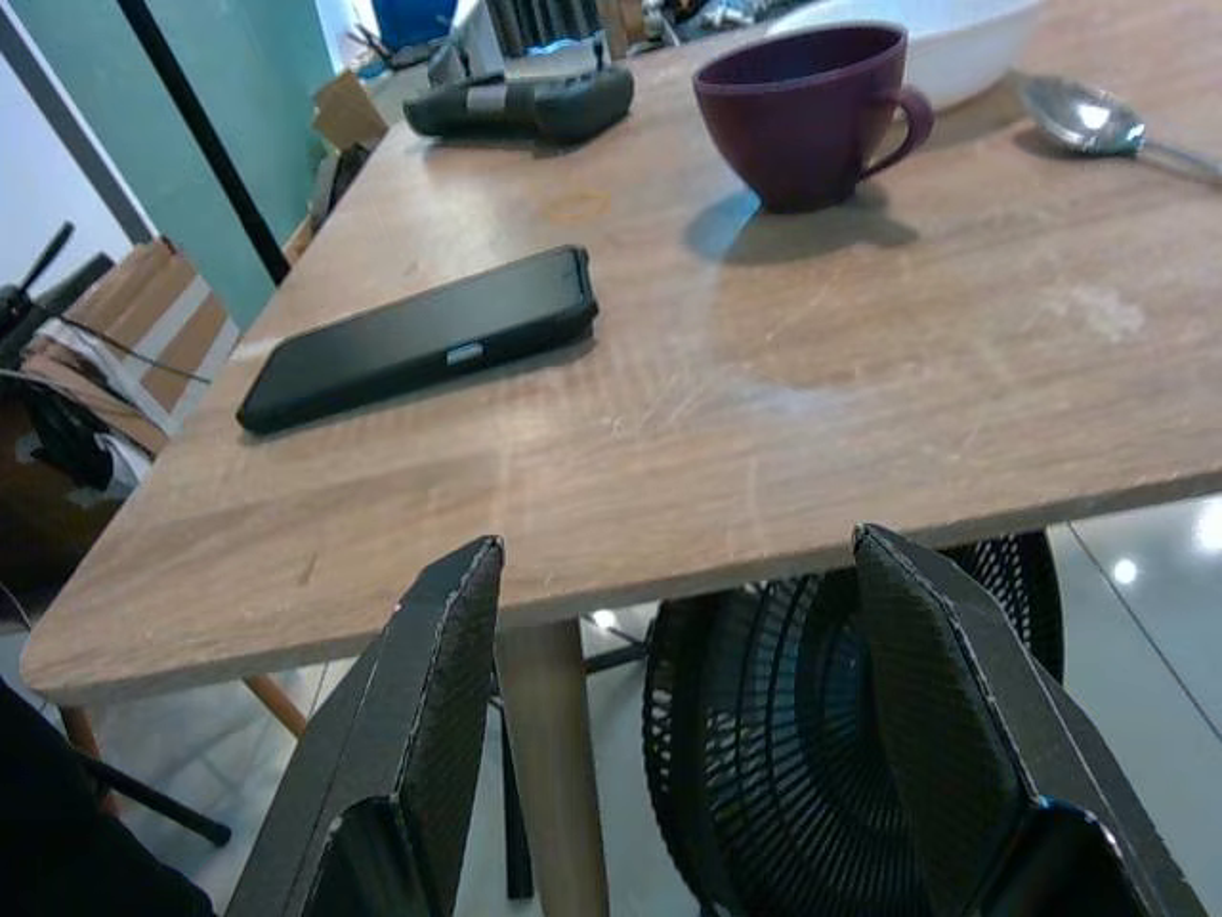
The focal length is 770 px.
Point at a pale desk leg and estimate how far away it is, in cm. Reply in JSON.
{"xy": [541, 669], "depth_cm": 39.7}
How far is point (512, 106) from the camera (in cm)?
58.0
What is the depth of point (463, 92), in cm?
62.4
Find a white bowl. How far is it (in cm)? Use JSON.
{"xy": [965, 42], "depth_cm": 39.9}
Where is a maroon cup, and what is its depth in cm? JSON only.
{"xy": [795, 106], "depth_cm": 33.4}
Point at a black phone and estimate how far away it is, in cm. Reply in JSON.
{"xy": [527, 300], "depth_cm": 34.2}
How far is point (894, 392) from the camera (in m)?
0.25
